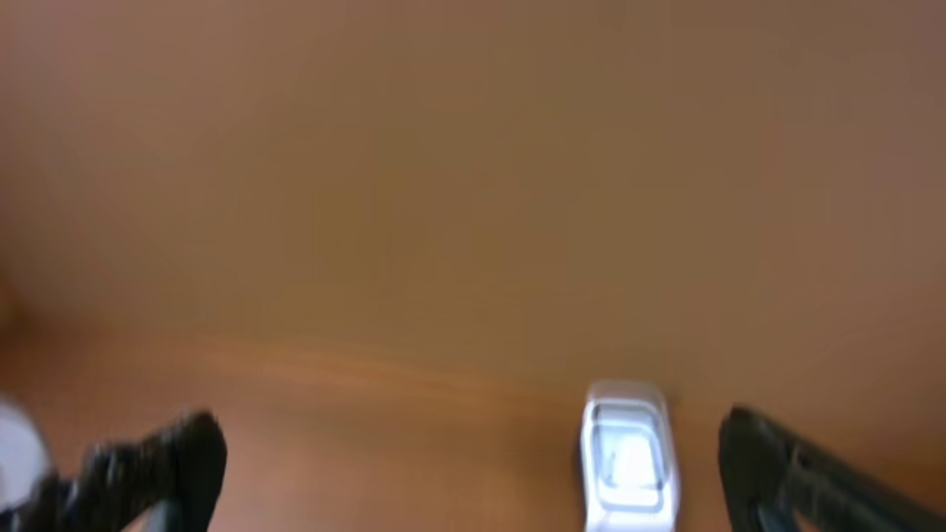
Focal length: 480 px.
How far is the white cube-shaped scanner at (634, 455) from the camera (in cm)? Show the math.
Real size ≈ 9.8 cm
Edges: (581, 455), (674, 455)
Apparent size = 674 - 581 = 93 px
Distance = focal length · real size / apparent size = 480 · 9.8 / 93 = 50.6 cm
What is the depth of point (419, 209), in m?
0.507
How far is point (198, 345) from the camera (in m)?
0.672
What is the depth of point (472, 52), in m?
0.406
